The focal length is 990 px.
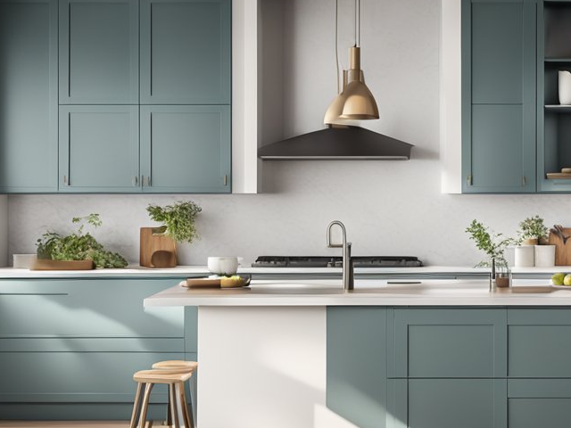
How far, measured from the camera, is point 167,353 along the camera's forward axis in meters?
6.12

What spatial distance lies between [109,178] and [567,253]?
3.04 metres

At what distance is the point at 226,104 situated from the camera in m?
6.32

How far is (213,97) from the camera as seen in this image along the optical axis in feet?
20.8

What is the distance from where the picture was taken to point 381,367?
14.1ft

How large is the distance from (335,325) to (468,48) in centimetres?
253

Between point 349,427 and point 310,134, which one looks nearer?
point 349,427

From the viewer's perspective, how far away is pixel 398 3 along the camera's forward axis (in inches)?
261

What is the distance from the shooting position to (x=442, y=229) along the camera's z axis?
260 inches

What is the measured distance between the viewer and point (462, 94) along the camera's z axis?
613cm

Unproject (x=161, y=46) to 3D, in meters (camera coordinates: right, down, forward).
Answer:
(-0.78, -1.06, 6.36)

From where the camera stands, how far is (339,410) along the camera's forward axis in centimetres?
433

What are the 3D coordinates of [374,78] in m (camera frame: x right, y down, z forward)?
(0.60, -0.91, 6.65)

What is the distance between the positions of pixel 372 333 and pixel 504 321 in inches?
22.8

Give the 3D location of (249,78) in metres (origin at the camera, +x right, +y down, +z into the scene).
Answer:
(-0.23, -0.86, 6.31)

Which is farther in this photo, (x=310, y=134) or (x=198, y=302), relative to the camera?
(x=310, y=134)

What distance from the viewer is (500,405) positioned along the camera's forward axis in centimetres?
424

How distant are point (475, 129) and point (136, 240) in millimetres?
2393

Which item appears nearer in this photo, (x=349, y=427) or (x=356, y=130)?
(x=349, y=427)

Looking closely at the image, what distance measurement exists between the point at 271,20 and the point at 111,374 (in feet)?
8.41

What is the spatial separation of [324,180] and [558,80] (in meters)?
1.67
